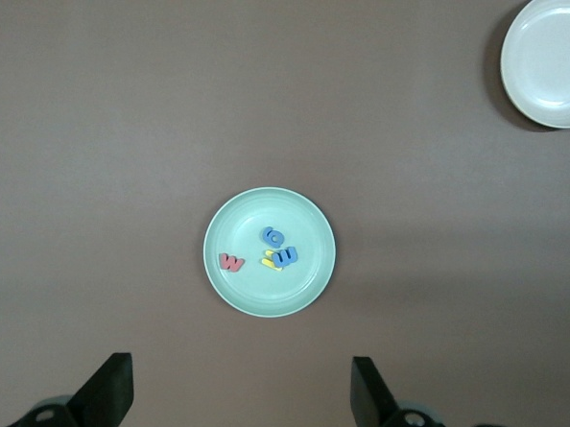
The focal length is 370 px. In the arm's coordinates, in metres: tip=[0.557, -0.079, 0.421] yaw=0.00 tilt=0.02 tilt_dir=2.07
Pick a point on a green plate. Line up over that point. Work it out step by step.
Green plate: pixel (259, 290)
Spot straight below the gripper: (262, 254)
Error right in the image ~ -0.006 m
Error up in the image ~ -0.056 m
Image right, in the arm's axes = (cos(yaw), sin(yaw)) = (cos(0.00), sin(0.00)) = (1.000, 0.000)
Image up, in the arm's axes = (-sin(yaw), cos(yaw)) = (0.000, 1.000)
Move = error right * image right + error up * image up = -0.006 * (1.000, 0.000) + (-0.056) * (0.000, 1.000) = (-0.006, -0.056) m
Goal = tip + move = (0.557, -0.079) + (-0.006, -0.056) = (0.551, -0.135) m
Length of the move = sqrt((-0.006)**2 + (-0.056)**2) = 0.056 m
Lined up to begin with (within 0.02 m)? 0.056 >= 0.02, so no
